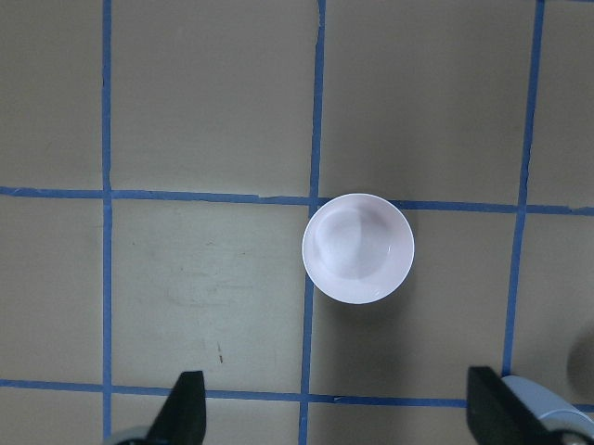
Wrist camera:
Distance of the spot at (325,413) from the lens (meters)? Leave out the unit.
0.523
Camera-to-pink bowl at pixel (359,247) range (meters)? Leave out the unit.
0.500
Give the depth of the spot at (209,282) relative to the camera. Measure in meters. Leave out the unit.
0.510
Please tell me the depth of the spot at (511,63) as seen from the camera. Measure in meters. Leave out the unit.
0.481
Let me know the depth of the spot at (572,175). Measure in meters. Leave out the unit.
0.492
